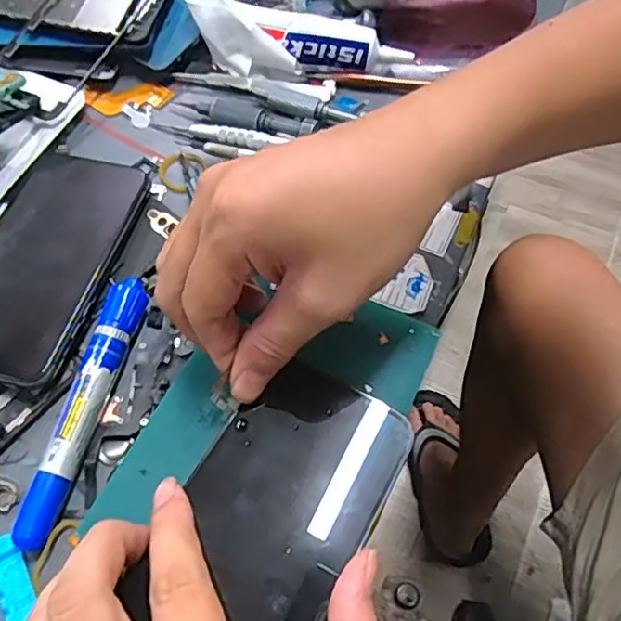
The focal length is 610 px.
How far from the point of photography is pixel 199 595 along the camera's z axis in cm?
21.2

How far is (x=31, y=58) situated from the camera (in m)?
0.407

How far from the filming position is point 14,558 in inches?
10.60

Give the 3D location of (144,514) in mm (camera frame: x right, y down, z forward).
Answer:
(-71, 87, 263)

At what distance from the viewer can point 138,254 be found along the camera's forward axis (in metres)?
0.345

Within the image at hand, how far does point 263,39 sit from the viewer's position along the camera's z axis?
1.342ft

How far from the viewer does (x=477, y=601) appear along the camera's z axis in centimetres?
91.9

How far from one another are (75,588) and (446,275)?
0.800 feet

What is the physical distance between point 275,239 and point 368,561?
132 mm

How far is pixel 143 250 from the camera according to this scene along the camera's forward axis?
0.346 m

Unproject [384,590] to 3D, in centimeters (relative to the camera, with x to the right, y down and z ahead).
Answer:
(10.8, 41.2, 92.5)

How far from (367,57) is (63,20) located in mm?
215

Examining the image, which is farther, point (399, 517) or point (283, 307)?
point (399, 517)

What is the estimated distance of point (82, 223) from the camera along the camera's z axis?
1.104ft

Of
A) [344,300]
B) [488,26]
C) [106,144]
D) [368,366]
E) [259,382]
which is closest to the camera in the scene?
[344,300]

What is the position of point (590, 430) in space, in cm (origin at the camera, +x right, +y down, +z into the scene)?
(26.7, 11.4, 60.1)

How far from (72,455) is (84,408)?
0.022 m

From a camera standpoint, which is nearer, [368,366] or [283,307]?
[283,307]

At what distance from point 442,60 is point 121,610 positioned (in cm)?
40.8

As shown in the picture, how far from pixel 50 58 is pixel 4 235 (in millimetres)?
150

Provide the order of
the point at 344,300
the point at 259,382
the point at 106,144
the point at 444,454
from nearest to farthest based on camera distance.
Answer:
the point at 344,300 → the point at 259,382 → the point at 106,144 → the point at 444,454

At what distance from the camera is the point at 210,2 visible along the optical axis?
408 millimetres

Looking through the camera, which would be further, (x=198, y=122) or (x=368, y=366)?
(x=198, y=122)
